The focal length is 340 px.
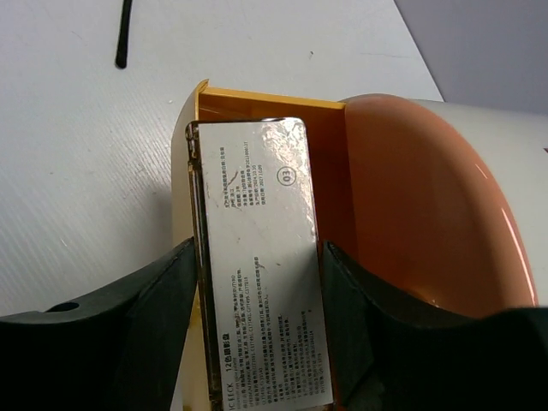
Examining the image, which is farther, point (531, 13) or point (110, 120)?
point (531, 13)

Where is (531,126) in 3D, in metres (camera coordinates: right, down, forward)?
(0.129, -0.042, 0.167)

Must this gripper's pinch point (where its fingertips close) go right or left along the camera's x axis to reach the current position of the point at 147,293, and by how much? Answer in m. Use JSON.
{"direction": "left", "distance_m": 0.027}

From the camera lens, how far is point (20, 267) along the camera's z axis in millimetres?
261

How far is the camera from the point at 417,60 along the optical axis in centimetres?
46.0

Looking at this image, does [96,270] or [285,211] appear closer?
[285,211]

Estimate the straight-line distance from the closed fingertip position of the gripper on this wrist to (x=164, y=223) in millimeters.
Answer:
185

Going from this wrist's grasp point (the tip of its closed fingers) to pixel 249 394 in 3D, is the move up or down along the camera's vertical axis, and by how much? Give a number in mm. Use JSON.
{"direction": "down", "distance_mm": 54}

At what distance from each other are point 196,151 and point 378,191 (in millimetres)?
89

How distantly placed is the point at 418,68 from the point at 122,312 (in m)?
0.500

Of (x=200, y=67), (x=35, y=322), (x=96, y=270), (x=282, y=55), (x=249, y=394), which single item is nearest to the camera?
(x=35, y=322)

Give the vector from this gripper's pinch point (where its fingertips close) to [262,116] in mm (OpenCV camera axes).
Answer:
(0, -68, 33)

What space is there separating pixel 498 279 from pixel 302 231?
7.3cm

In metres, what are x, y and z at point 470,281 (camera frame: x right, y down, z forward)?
(0.074, 0.027, 0.125)

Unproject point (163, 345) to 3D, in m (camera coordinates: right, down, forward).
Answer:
(-0.033, 0.040, 0.100)

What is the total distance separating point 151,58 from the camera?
317 mm

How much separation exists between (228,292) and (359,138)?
10.4 centimetres

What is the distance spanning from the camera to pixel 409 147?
0.146 metres

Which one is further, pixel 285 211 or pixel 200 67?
pixel 200 67

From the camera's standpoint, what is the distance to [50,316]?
65mm

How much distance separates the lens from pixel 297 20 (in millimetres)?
387

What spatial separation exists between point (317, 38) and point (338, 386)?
391mm

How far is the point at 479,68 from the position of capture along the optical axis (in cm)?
41.8

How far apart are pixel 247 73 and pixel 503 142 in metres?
0.275

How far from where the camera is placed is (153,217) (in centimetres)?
30.4

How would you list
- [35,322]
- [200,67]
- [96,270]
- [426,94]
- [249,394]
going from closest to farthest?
[35,322] < [249,394] < [96,270] < [200,67] < [426,94]

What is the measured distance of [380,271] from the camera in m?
0.168
